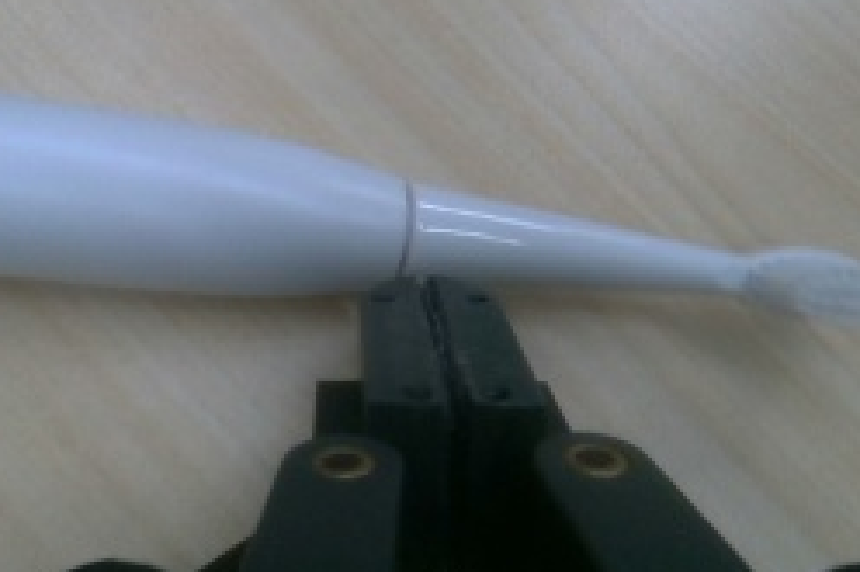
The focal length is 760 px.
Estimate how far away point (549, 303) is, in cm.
13.1
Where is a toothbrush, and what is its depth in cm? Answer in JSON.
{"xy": [50, 192], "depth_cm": 10.3}
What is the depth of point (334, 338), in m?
0.115
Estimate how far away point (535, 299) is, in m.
0.131
